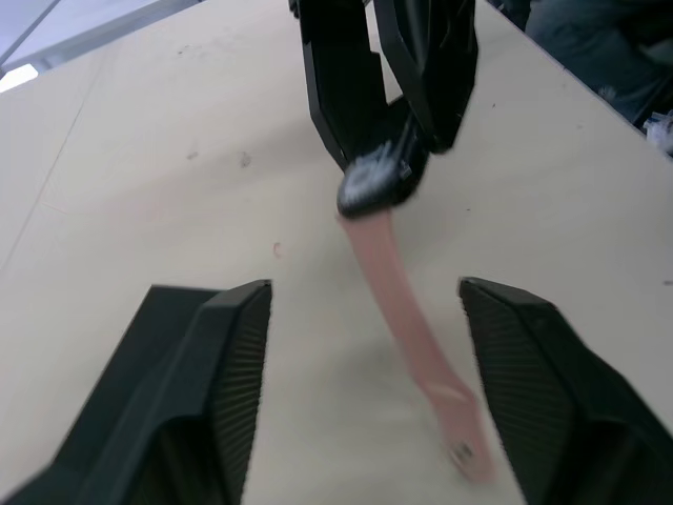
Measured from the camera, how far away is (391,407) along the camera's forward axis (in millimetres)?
131

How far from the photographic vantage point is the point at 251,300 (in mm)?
79

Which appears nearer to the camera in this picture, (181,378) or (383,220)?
(181,378)

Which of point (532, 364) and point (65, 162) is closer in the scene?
point (532, 364)

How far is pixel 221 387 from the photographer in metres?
0.061

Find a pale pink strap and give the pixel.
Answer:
(406, 316)

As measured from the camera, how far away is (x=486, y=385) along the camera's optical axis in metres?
0.089

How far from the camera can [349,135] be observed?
0.128 meters

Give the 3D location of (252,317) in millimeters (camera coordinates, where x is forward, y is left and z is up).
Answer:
(79, 15, -12)

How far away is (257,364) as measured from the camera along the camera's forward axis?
8.1 centimetres

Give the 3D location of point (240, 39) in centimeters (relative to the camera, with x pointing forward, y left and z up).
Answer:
(38.6, 8.8, 19.9)

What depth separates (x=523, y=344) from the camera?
7.1 cm

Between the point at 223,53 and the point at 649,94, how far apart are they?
90.6 cm

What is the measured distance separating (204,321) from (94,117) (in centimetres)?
40.9

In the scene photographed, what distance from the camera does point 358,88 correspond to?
0.136 m

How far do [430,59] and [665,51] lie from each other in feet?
3.346

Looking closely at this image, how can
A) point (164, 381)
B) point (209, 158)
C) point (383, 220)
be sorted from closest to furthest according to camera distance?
point (164, 381) → point (383, 220) → point (209, 158)

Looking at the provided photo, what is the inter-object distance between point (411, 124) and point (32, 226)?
0.330 metres
